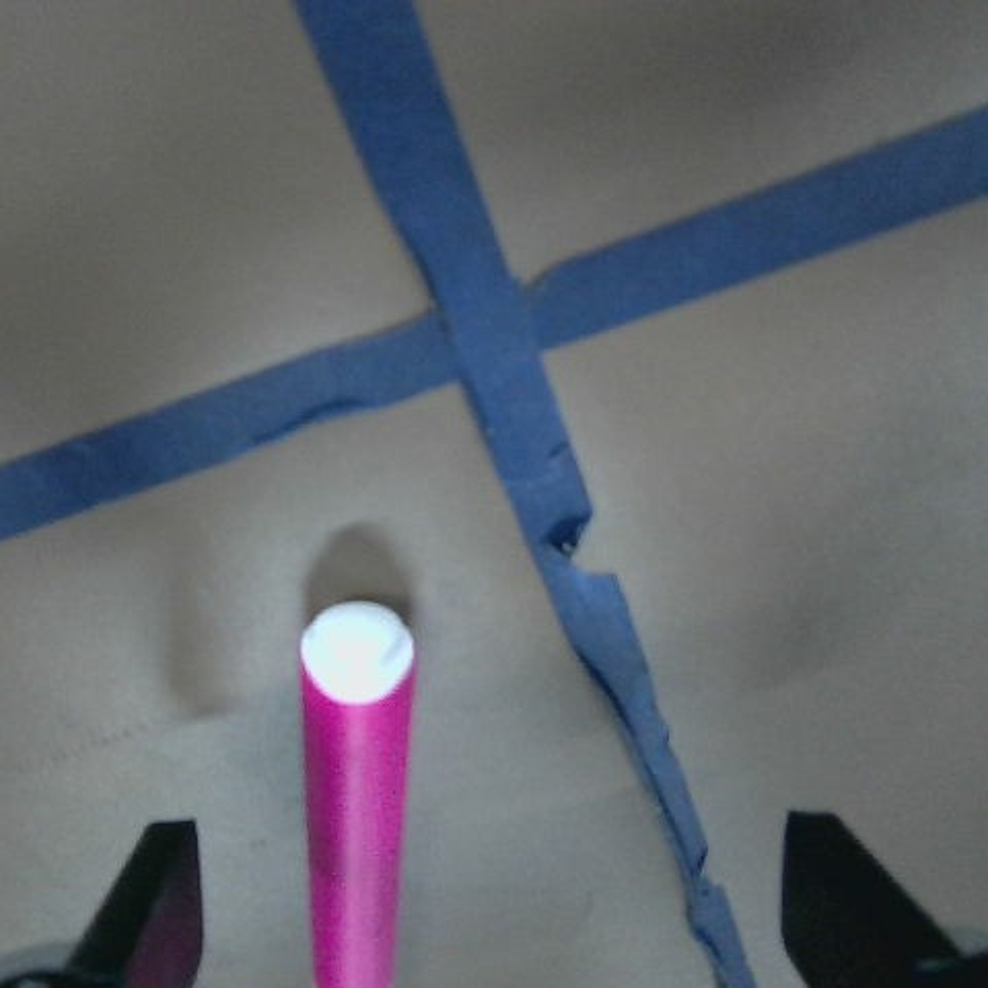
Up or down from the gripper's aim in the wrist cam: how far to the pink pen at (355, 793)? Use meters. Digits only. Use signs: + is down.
-0.018
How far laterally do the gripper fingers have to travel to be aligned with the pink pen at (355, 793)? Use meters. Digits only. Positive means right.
-0.021
